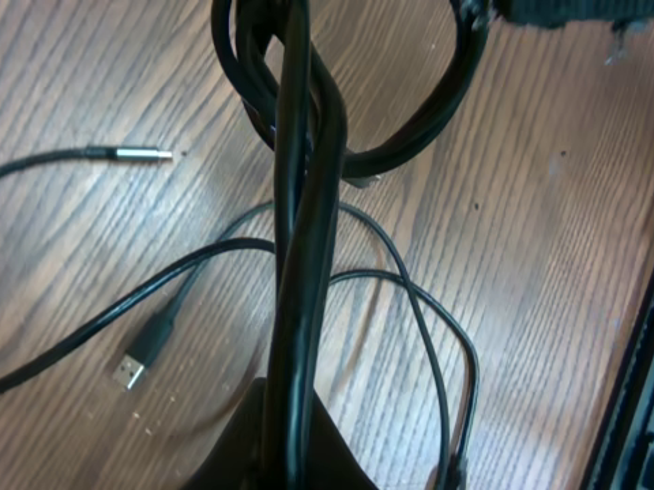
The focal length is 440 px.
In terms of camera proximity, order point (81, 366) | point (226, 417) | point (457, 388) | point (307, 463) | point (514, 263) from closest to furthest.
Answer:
point (307, 463), point (81, 366), point (226, 417), point (457, 388), point (514, 263)

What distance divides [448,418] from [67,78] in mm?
296

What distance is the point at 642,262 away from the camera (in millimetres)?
342

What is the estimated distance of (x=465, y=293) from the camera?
0.292 meters

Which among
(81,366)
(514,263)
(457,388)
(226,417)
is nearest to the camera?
(81,366)

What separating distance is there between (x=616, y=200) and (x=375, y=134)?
193 millimetres

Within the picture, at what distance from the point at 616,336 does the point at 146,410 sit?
318 millimetres

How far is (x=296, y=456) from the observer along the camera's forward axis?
61 mm

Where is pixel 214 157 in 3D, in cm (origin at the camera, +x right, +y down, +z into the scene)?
(-6.3, -4.9, 24.5)

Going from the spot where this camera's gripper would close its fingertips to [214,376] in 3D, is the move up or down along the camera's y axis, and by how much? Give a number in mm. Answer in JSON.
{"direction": "down", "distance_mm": 38}

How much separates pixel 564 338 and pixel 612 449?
0.252 ft

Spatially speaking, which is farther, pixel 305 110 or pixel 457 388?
pixel 457 388

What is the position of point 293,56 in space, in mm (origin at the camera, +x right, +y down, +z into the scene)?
(-6, -35, 82)

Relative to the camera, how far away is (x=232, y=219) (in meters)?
0.246

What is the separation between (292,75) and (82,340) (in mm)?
197

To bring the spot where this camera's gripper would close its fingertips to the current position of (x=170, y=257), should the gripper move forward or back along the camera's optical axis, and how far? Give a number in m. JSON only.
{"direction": "forward", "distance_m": 0.139}

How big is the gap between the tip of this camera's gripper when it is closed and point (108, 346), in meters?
0.164

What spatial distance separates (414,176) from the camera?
28.5cm

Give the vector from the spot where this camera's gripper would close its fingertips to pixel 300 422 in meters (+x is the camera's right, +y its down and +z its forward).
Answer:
(0.005, -0.008, -0.031)

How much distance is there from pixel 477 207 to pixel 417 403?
0.430ft

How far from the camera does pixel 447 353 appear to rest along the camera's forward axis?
11.21 inches

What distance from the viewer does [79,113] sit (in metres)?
0.222

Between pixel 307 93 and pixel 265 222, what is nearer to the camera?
pixel 307 93

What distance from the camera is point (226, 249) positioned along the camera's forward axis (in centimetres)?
24.3

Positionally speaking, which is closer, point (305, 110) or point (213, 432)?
point (305, 110)

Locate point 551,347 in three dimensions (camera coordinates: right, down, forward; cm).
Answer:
(15.0, 6.9, 31.1)

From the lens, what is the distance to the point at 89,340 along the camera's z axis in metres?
0.217
